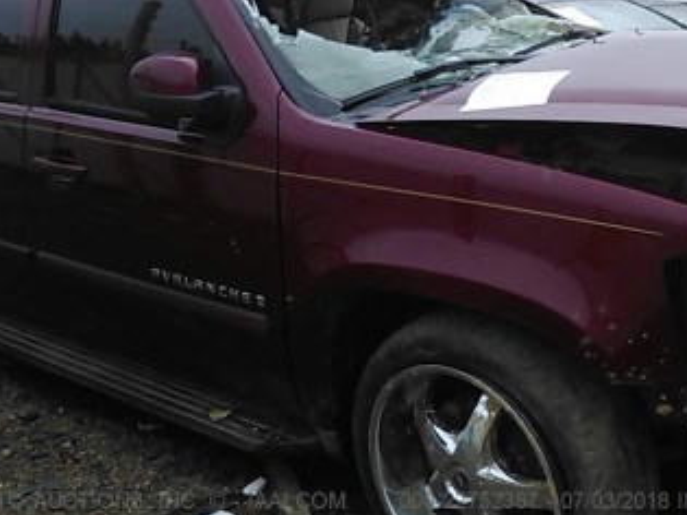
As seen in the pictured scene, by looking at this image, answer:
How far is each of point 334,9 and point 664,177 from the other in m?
1.55

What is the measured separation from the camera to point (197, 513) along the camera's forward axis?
3550mm

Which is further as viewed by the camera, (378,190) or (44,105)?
(44,105)

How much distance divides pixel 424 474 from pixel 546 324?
71 centimetres

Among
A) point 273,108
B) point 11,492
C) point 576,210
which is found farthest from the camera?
point 11,492

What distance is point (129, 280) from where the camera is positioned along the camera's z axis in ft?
11.7

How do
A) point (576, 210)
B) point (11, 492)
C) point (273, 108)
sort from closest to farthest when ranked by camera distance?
1. point (576, 210)
2. point (273, 108)
3. point (11, 492)

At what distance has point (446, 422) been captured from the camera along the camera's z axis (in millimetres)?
2955

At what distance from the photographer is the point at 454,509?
2971mm

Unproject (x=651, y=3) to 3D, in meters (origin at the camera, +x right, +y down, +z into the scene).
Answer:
(3.00, -2.48, 10.75)

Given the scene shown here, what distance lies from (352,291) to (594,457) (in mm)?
770

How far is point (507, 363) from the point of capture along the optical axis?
2671 millimetres

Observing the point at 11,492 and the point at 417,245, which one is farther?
the point at 11,492

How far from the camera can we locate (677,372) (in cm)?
243

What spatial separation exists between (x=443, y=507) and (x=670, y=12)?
862 centimetres

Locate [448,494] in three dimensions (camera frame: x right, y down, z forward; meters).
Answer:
(0.28, 0.63, 2.96)

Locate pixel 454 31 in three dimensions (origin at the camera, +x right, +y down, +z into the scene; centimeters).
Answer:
(38, -77, 380)

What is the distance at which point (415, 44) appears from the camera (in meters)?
3.64

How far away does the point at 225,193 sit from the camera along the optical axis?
125 inches

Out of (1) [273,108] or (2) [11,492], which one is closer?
(1) [273,108]

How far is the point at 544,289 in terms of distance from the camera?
2.54 metres

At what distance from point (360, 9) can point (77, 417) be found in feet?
6.25

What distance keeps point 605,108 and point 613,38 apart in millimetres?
1244
